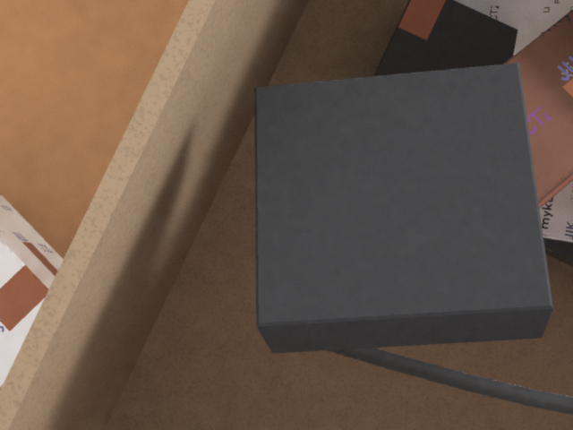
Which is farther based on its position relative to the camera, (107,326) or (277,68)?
(277,68)

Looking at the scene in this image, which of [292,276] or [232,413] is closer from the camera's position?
[292,276]

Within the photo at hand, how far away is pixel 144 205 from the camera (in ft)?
0.947

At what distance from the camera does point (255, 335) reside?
1.515 feet

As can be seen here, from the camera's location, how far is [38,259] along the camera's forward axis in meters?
0.418

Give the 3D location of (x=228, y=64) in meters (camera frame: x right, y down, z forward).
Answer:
(-0.020, -0.052, 0.321)

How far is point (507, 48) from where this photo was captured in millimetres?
427

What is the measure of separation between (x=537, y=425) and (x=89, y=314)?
0.264m

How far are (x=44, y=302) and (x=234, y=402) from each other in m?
0.227

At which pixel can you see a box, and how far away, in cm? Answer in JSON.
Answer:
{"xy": [397, 212], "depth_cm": 27.1}

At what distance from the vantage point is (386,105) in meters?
0.286

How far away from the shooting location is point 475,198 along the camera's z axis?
0.270m

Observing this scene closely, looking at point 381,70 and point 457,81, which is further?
point 381,70

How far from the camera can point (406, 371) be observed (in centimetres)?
34.3

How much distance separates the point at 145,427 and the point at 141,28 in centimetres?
19.9

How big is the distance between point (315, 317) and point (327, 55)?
0.770 feet

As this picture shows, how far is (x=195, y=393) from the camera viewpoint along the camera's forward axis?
1.510 ft

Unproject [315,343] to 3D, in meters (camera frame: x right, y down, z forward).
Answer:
(0.009, 0.039, 0.282)
